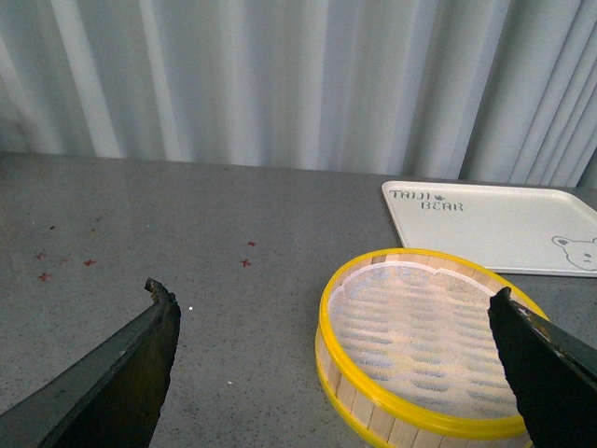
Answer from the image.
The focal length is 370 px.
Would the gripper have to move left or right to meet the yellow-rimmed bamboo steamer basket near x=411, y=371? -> Confirmed: right.
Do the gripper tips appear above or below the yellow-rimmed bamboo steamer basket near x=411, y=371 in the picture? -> The gripper tips appear above the yellow-rimmed bamboo steamer basket near x=411, y=371 in the picture.
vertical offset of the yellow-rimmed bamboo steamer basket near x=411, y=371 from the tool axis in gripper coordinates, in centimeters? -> Move 21.2 cm down.
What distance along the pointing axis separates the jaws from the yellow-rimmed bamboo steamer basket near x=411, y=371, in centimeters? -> Roughly 15.1 cm ahead of the tips.
